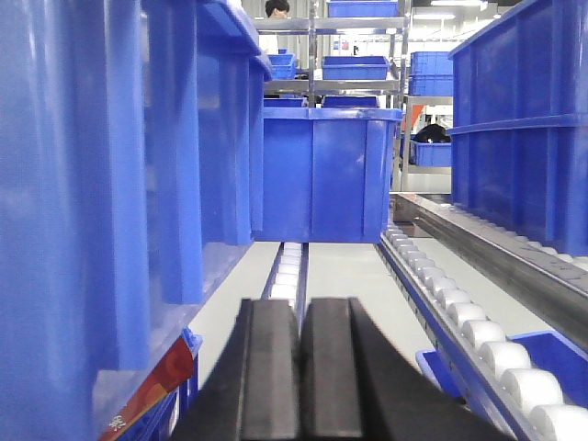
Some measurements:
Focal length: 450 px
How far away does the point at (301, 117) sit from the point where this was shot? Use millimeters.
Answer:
550 mm
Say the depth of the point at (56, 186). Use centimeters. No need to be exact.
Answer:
13 cm
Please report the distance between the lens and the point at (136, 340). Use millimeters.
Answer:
186 mm
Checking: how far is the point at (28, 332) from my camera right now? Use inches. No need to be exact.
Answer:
5 in
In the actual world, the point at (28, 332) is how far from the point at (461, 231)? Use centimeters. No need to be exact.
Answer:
62 cm
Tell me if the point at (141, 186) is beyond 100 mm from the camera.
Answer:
yes
